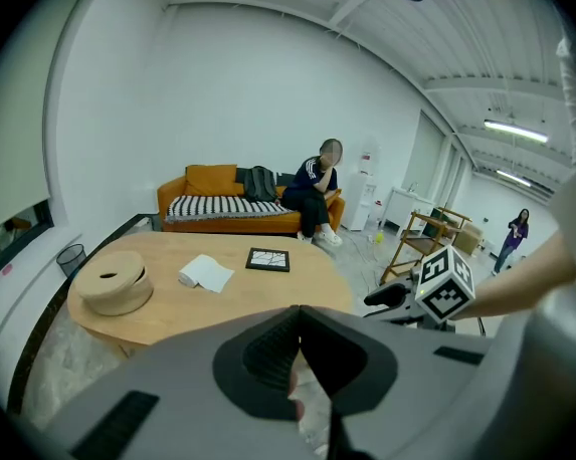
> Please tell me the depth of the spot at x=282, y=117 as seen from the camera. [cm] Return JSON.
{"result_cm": 149}
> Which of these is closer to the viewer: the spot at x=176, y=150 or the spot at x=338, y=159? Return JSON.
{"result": "spot at x=338, y=159"}
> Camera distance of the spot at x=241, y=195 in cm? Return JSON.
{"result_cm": 154}
